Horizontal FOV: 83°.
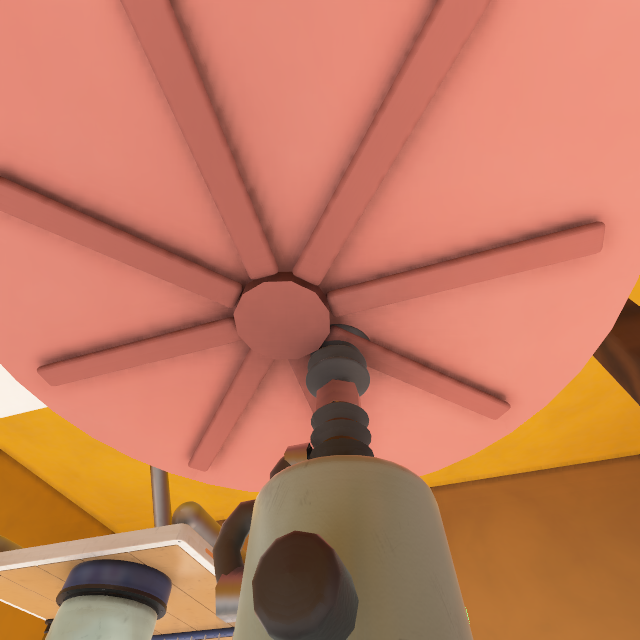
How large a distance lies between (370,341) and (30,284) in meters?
0.106

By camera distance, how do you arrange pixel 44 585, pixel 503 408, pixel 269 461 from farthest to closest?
pixel 44 585 → pixel 269 461 → pixel 503 408

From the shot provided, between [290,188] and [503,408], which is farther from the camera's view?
[503,408]

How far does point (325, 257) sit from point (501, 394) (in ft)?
0.283

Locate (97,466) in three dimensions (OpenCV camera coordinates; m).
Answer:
(-1.315, 0.866, 2.115)

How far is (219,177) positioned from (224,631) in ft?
3.306

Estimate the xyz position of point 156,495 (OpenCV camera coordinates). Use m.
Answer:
(-0.513, 0.551, 1.124)

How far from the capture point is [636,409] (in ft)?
5.968

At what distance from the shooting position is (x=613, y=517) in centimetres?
184.7

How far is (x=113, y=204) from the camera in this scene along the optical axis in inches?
3.72

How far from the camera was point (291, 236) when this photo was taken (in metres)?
0.099

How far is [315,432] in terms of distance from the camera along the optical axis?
0.092 meters

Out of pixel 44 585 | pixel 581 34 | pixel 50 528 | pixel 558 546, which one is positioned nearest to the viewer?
pixel 581 34

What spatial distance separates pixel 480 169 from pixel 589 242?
3.6cm

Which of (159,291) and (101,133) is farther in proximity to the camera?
(159,291)

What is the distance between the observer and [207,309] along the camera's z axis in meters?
0.113

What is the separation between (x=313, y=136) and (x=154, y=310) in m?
0.071

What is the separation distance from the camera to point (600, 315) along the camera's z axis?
11.2 cm

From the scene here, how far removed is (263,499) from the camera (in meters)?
0.070

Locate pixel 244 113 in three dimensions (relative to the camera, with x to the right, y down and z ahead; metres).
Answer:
(-0.017, -0.047, 0.082)

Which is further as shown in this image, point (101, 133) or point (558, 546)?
point (558, 546)

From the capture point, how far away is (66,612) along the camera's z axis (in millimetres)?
536

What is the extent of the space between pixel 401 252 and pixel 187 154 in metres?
0.061
